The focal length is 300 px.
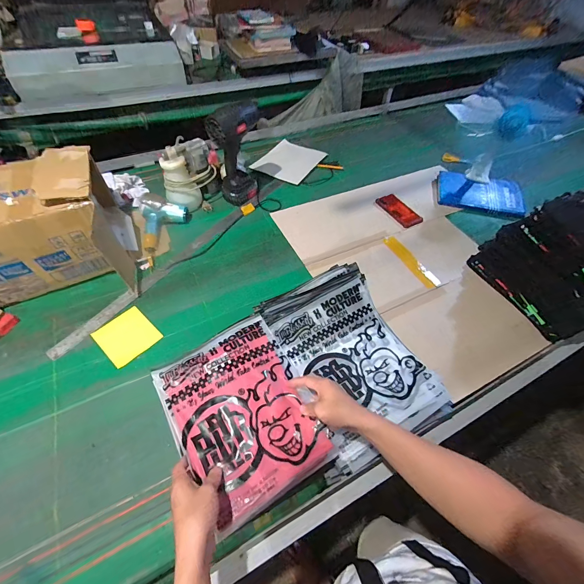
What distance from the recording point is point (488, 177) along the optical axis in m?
1.051

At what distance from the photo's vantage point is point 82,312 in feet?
2.491

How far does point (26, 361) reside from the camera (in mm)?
671

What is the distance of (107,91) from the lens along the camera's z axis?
5.007 feet

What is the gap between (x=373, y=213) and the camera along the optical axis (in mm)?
1006

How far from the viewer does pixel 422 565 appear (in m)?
0.493

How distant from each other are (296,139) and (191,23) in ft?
4.635

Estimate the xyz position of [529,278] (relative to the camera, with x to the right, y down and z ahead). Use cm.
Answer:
(59.9, -3.4, 75.4)

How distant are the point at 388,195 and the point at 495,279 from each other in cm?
44.3

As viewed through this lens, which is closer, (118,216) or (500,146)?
(118,216)

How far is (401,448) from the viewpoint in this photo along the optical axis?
0.443 m

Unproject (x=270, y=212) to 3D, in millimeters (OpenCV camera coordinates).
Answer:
(-73, -263, 989)

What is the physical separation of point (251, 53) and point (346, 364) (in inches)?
70.29

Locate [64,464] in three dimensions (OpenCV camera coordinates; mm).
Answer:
(-421, 319, 553)

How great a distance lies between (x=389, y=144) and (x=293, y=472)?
1.495m

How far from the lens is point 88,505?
20.53 inches

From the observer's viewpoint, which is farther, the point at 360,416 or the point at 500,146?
the point at 500,146

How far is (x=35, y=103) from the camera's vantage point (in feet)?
4.696

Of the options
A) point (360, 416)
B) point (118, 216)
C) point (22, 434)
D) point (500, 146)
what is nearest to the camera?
point (360, 416)

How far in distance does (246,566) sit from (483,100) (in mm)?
2008

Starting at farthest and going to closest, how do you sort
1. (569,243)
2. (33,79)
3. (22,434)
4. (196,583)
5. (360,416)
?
(33,79) > (569,243) > (22,434) > (360,416) > (196,583)

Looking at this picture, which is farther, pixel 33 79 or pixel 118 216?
pixel 33 79

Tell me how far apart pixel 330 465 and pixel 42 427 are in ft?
1.862
